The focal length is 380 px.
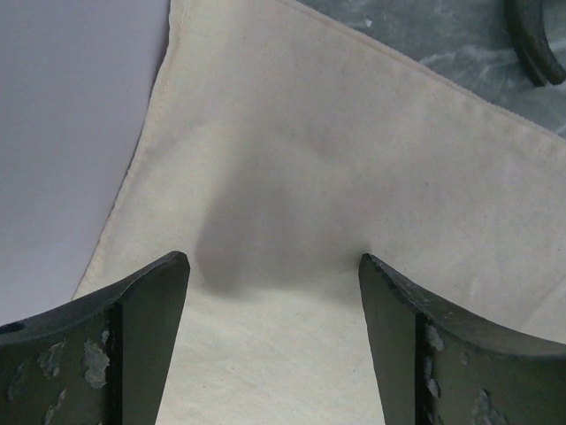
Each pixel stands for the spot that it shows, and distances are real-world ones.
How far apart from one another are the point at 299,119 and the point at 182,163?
0.054 m

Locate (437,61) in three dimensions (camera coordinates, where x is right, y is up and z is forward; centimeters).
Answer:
(5.4, 5.3, 13.2)

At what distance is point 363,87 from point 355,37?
18 mm

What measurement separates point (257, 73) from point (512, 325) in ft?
0.451

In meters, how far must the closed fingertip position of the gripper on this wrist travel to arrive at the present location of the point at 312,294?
0.026

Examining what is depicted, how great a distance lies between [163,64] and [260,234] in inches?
3.13

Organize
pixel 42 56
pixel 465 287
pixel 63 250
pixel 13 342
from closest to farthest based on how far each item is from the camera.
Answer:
pixel 13 342 < pixel 42 56 < pixel 465 287 < pixel 63 250

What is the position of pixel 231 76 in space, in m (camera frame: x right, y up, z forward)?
(-0.020, 0.053, 0.150)

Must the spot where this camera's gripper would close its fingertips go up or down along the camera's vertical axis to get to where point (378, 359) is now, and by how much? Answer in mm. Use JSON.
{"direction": "down", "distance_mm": 28}

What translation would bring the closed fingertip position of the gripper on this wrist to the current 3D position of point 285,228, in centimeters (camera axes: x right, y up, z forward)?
(0.5, 1.2, 0.9)

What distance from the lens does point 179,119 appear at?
0.160 metres

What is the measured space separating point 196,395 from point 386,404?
0.366ft

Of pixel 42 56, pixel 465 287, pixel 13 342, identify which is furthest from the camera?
pixel 465 287

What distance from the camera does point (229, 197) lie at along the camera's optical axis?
161 mm

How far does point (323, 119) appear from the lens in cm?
14.5

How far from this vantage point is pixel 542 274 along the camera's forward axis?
0.138 metres

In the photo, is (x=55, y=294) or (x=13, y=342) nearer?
(x=13, y=342)

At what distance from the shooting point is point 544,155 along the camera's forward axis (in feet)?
0.425

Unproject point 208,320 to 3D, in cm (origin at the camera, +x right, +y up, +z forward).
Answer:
(-3.5, -5.0, 17.7)

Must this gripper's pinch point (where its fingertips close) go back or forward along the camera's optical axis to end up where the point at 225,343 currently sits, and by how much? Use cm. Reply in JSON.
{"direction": "forward", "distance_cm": 2.8}

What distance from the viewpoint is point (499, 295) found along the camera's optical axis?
5.63 inches

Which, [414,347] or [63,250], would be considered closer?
[414,347]

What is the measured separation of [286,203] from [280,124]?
3.1 centimetres

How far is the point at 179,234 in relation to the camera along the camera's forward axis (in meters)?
0.171

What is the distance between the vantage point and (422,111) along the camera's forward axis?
136mm

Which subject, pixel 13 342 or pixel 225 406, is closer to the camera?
pixel 13 342

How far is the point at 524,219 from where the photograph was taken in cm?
13.5
